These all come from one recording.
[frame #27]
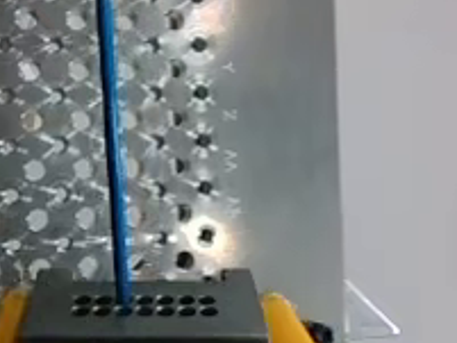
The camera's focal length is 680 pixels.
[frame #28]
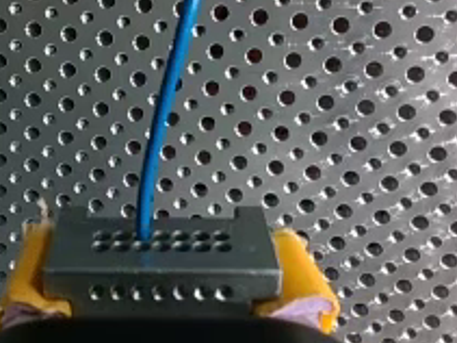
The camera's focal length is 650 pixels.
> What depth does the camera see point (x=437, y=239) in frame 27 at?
13.4 inches.
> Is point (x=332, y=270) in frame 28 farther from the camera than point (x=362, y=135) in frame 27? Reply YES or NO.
YES.
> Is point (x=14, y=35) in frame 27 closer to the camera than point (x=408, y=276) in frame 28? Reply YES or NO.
YES.
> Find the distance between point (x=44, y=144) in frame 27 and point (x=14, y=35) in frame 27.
1.7 inches.
